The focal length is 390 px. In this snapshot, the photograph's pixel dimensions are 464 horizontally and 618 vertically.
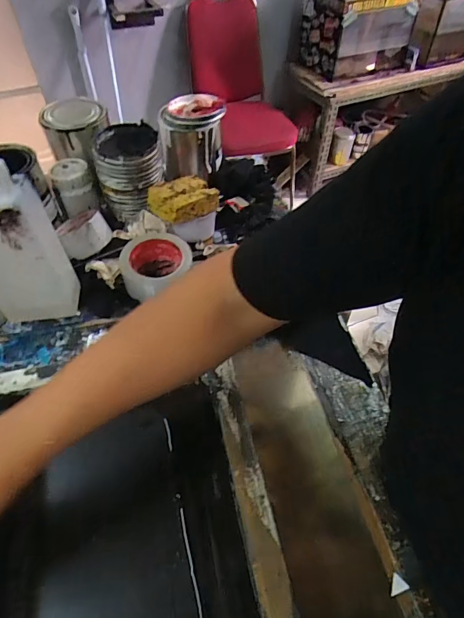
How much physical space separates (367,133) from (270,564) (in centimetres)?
229.2

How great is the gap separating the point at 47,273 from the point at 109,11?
155.0cm

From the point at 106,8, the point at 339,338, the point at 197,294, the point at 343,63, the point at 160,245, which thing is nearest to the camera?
the point at 197,294

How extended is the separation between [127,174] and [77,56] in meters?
1.460

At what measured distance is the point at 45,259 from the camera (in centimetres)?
47.6

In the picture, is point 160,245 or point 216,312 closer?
point 216,312

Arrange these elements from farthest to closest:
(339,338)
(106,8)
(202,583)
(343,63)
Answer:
(343,63) > (106,8) > (339,338) > (202,583)

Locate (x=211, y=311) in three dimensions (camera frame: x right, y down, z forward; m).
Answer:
(-0.018, 0.002, 0.333)

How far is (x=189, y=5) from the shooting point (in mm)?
1630

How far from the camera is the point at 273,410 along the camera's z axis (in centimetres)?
56.0

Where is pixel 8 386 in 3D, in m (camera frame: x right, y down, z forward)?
(-0.262, 0.091, 0.456)

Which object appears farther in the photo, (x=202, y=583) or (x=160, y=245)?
(x=160, y=245)

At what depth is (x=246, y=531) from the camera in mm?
351

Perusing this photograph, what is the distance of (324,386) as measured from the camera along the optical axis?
50.6 centimetres

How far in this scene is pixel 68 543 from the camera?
38.8 centimetres

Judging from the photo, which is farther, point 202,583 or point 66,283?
point 66,283

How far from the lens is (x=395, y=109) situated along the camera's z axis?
2.326 m

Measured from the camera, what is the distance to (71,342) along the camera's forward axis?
1.801ft

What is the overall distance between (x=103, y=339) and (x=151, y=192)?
0.351 meters

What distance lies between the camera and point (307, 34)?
1.973m

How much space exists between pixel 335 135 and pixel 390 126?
582 mm

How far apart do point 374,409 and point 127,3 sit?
1.781 metres

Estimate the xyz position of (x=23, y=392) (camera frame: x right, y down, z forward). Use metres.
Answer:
(-0.244, 0.098, 0.456)
